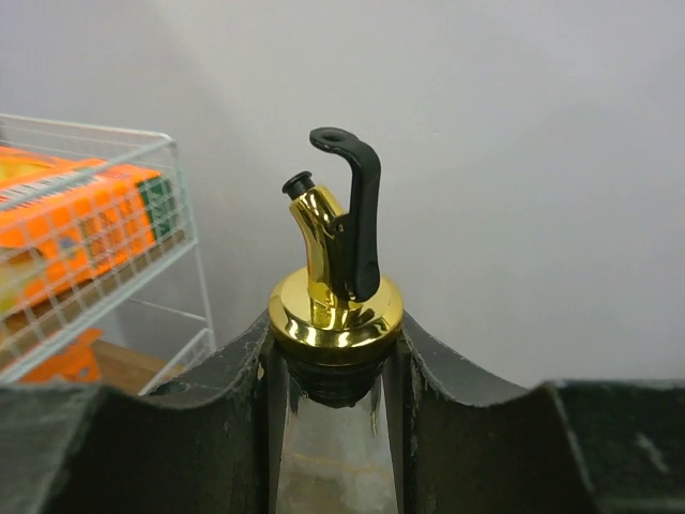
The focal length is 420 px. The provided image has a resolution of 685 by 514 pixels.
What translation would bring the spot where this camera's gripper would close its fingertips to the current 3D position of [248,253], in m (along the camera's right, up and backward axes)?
(-0.103, 0.023, -0.333)

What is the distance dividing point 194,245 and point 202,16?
0.703 feet

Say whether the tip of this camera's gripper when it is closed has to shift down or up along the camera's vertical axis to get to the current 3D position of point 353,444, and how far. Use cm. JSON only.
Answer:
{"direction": "down", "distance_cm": 4.0}

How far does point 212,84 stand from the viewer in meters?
0.396

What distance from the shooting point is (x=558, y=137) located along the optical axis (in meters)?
0.318

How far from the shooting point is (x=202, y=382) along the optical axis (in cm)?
7.8

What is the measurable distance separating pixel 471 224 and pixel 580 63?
145 millimetres

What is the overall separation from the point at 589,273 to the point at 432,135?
0.181 m

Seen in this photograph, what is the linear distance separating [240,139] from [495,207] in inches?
9.84

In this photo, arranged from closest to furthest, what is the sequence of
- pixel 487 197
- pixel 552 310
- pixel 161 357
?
pixel 487 197 → pixel 552 310 → pixel 161 357

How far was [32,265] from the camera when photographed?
0.209 metres

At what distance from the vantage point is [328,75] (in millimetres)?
355

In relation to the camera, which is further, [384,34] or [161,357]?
[161,357]

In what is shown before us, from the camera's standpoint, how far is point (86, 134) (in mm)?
469

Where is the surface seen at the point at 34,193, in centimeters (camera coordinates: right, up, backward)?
(-15.8, 3.3, -21.4)

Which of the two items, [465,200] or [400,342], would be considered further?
[465,200]

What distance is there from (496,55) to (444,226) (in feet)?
0.477

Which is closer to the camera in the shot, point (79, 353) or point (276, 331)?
point (276, 331)

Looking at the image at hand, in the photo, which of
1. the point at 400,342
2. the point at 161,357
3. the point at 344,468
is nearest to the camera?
the point at 400,342

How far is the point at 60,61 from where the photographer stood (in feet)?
1.463

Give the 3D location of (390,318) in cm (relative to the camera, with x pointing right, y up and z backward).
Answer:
(1.3, -1.6, -11.0)

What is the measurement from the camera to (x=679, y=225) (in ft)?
1.045

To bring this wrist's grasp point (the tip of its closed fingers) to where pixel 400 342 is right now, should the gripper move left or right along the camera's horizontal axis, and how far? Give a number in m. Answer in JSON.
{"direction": "right", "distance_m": 0.017}

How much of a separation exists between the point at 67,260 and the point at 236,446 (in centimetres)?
20.6

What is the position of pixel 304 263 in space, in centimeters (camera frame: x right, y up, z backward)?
(-4.0, -0.7, -46.3)

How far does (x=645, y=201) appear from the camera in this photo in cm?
31.8

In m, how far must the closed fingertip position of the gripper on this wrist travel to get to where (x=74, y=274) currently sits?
0.163
